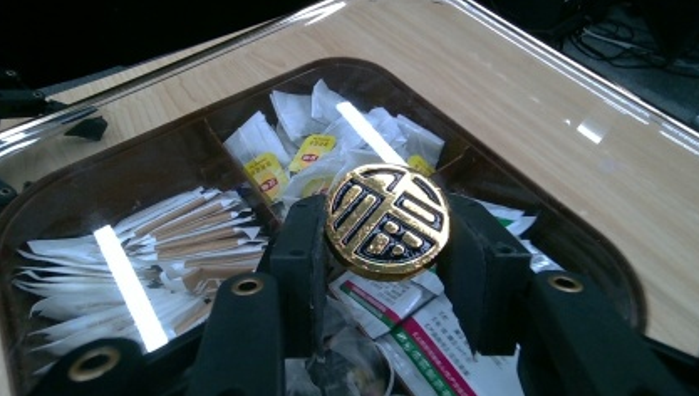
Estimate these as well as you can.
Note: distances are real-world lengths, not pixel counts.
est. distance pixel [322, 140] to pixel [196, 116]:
8.4 cm
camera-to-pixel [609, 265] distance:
17.9 cm
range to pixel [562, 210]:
19.5 cm
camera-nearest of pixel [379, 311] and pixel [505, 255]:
pixel [505, 255]
